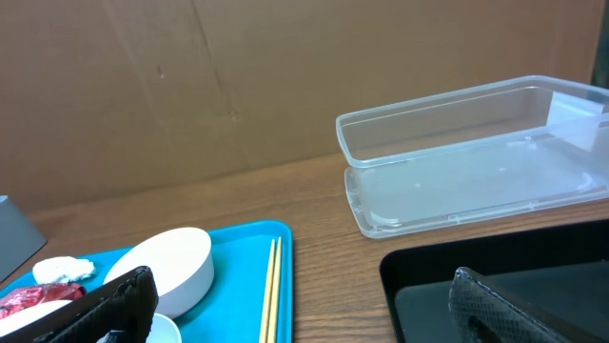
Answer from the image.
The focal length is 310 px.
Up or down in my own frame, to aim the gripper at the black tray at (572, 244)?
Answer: down
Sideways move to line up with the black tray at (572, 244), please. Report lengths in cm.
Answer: right 24.6
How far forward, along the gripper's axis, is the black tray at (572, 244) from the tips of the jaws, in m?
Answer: 0.156
